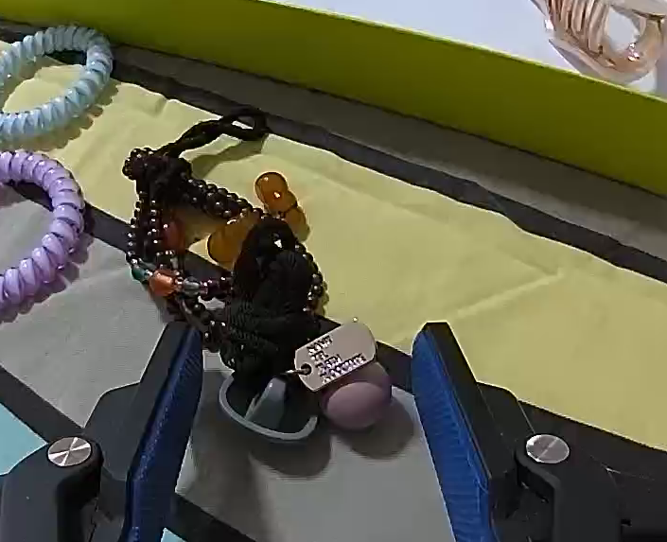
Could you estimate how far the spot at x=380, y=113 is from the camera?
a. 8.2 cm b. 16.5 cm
b. 16.5 cm
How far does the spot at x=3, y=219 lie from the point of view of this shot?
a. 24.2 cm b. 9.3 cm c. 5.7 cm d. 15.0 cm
d. 15.0 cm
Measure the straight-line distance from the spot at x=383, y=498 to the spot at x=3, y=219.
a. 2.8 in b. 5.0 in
b. 5.0 in
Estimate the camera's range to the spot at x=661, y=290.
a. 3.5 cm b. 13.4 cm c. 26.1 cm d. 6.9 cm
b. 13.4 cm
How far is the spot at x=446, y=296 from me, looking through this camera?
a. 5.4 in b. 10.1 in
a. 5.4 in
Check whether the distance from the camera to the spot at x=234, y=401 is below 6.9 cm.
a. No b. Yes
a. No
